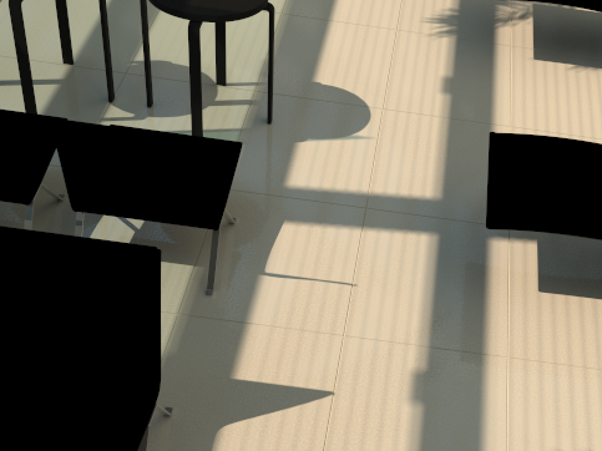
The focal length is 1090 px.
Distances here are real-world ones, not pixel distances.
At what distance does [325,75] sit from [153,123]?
1.28m

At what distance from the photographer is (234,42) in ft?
25.7

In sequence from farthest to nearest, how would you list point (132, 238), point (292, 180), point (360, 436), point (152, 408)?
point (292, 180) → point (132, 238) → point (360, 436) → point (152, 408)

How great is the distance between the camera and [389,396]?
16.5ft

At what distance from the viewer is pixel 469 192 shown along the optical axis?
6.52 m

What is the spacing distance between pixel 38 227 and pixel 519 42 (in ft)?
12.7

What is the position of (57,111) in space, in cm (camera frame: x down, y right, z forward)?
(-64, -143, 697)

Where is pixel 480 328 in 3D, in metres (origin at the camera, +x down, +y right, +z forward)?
(0.51, 0.91, 5.49)

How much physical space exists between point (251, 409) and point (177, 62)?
3.25 meters

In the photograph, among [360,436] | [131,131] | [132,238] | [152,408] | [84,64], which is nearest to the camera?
[152,408]

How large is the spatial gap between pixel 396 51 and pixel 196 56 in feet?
6.36

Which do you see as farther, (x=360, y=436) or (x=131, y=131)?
(x=131, y=131)

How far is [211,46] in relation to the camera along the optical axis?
25.5ft

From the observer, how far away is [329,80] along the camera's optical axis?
7.51 meters

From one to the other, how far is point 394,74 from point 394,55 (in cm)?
27

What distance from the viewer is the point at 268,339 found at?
17.5 feet

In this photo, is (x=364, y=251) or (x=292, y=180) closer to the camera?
(x=364, y=251)

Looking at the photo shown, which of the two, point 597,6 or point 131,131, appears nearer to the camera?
point 131,131

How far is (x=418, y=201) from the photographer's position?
6.41 m

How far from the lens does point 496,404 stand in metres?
5.04

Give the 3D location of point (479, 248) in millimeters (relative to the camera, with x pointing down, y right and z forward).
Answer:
(119, 981, 6065)

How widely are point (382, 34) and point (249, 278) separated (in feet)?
9.77

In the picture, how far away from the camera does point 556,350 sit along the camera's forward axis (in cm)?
538
